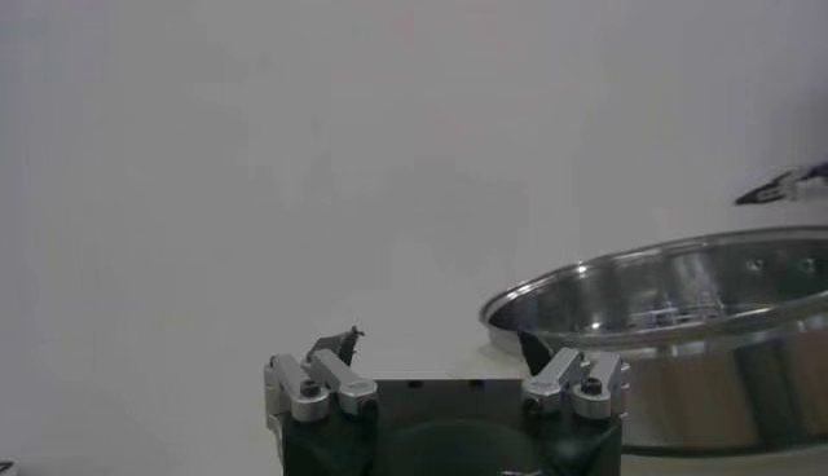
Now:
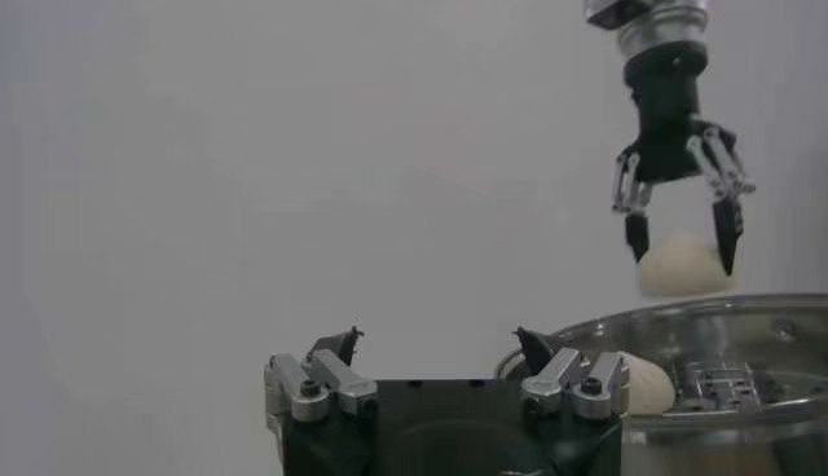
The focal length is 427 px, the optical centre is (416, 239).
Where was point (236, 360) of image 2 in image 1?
[225, 317]
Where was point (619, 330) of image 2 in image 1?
[599, 273]
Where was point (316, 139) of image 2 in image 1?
[295, 93]
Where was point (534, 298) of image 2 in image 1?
[519, 250]
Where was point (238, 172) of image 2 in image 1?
[217, 129]
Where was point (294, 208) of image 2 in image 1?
[276, 165]
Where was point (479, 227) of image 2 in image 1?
[463, 180]
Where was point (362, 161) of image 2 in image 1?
[344, 115]
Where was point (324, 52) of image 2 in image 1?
[300, 1]
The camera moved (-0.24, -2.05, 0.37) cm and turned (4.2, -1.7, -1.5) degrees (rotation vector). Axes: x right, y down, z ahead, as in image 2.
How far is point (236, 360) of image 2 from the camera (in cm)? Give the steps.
In image 1: (225, 317)
Lens distortion: small
With the camera's turn undone = (225, 317) rotated by (-4.2, 1.7, 1.5) degrees = (235, 344)
Disparity in y = 344 - 360 = -16 px
Pixels from centre = 344 - 239 = 105 px
Depth = (focal length * move down - pixels from centre * move ahead) / disparity = (427 * (-2.05) - 105 * 0.37) / (-16) = (-875.35 - 38.85) / (-16) = -914.2 / (-16) = 57.1 cm
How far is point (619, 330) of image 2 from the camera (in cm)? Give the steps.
In image 1: (599, 273)
Lens distortion: small
With the camera's turn undone = (599, 273) rotated by (-4.2, 1.7, 1.5) degrees = (615, 310)
Disparity in y = 310 - 330 = -20 px
Pixels from centre = 310 - 239 = 71 px
Depth = (focal length * move down - pixels from centre * move ahead) / disparity = (427 * (-2.05) - 71 * 0.37) / (-20) = (-875.35 - 26.27) / (-20) = -901.62 / (-20) = 45.1 cm
